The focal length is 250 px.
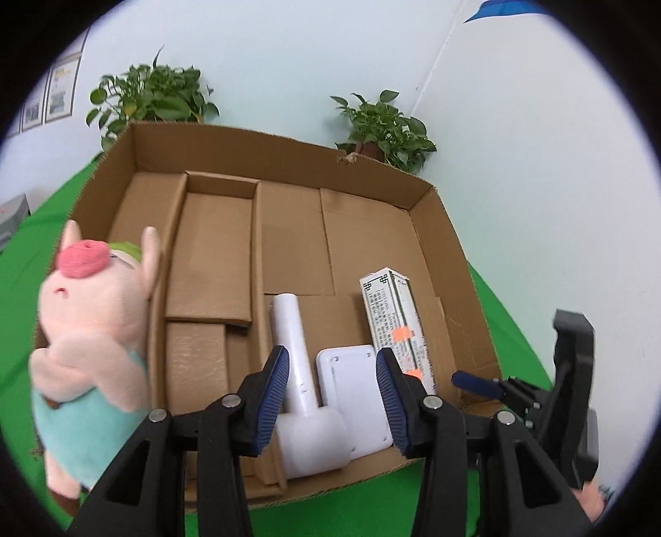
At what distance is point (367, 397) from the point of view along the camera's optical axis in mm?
220

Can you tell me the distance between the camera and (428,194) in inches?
15.15

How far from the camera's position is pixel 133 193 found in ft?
0.73

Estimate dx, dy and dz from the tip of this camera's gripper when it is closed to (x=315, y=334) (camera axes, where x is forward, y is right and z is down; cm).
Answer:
(12.3, -1.7, 1.4)

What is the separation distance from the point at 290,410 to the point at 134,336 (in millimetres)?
127

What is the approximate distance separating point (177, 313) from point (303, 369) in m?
0.11

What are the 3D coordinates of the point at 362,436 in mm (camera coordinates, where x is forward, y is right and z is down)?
(201, 27, 136)

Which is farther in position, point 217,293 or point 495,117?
point 495,117

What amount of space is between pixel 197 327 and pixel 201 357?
0.02 metres

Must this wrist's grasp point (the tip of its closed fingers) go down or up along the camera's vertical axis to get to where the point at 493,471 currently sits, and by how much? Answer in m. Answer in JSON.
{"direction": "down", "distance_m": 0.020}

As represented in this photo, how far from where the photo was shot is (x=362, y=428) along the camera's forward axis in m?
0.20

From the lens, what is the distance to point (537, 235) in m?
0.49

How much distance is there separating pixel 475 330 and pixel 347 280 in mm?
185

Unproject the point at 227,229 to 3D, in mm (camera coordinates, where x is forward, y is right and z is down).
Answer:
(213, -96, -52)

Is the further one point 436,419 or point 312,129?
point 312,129

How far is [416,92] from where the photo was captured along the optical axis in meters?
0.88

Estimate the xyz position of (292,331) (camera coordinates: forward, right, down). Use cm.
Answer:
(21.1, -3.4, 3.9)

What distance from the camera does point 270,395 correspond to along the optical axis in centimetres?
8.5

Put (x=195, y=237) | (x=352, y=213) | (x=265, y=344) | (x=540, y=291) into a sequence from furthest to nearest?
(x=540, y=291) → (x=352, y=213) → (x=195, y=237) → (x=265, y=344)

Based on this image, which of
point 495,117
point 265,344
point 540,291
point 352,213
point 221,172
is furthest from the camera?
point 495,117

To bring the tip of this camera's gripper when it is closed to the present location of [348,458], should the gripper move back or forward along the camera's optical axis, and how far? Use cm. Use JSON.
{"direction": "forward", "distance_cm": 3.2}

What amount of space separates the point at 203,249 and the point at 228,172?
15.1 centimetres

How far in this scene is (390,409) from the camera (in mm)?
87

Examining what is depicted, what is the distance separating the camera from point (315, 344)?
24.8 centimetres

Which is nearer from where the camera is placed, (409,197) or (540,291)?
(409,197)

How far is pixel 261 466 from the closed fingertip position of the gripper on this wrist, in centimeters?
9.6

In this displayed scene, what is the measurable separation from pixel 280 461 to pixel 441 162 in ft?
3.31
